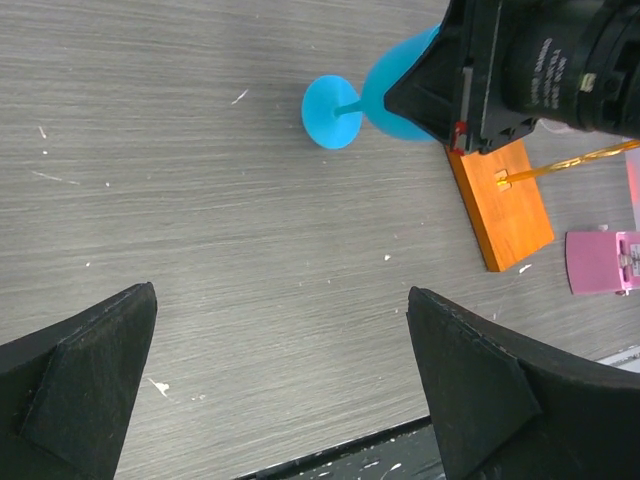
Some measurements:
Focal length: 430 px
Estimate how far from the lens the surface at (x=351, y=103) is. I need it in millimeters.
443
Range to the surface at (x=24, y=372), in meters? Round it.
0.07
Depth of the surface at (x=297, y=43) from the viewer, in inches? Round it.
19
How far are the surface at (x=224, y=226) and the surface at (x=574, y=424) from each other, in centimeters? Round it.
38
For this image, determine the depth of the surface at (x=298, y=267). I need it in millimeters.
454
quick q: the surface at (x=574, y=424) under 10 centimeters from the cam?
yes
